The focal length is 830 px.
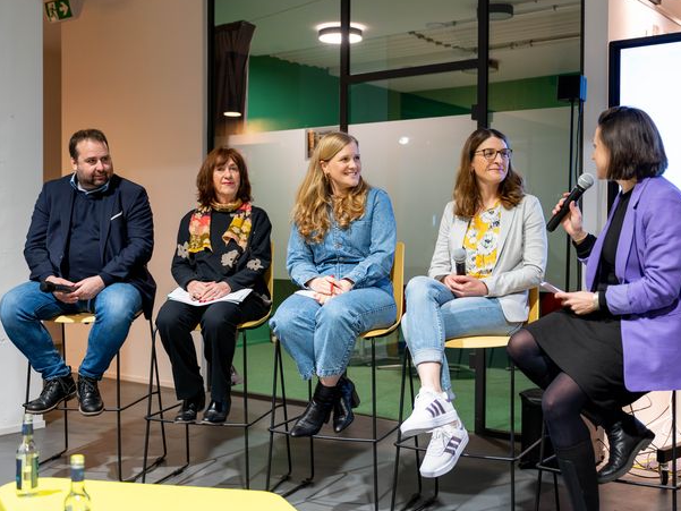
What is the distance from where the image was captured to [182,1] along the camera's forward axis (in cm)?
593

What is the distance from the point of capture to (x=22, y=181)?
4767 mm

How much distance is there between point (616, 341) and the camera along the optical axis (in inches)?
107

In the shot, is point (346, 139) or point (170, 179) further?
point (170, 179)

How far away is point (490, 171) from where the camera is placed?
337 cm

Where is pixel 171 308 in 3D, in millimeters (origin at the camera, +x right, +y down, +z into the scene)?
(-733, 231, 3610)

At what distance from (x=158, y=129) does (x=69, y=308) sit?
8.20ft

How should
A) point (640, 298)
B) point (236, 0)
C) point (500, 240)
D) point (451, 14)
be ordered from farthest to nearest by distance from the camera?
point (236, 0) → point (451, 14) → point (500, 240) → point (640, 298)

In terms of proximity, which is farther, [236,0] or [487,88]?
[236,0]

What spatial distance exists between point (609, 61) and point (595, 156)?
1213 mm

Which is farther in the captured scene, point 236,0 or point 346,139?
point 236,0

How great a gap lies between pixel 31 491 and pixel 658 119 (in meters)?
3.01

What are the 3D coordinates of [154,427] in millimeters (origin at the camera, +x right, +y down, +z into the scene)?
(-1069, 991, 4784)

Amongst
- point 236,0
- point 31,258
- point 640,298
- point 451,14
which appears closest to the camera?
point 640,298

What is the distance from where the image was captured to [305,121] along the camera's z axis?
5359 millimetres

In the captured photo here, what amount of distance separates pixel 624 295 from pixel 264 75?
353 cm

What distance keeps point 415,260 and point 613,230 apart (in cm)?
204

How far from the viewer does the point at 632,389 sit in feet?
8.61

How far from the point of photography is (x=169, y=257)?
19.7ft

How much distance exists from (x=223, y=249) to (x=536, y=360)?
1577 millimetres

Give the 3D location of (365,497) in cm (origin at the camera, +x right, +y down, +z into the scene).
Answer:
(10, 102, 349)

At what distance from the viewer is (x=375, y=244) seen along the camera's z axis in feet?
11.5

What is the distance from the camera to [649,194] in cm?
273
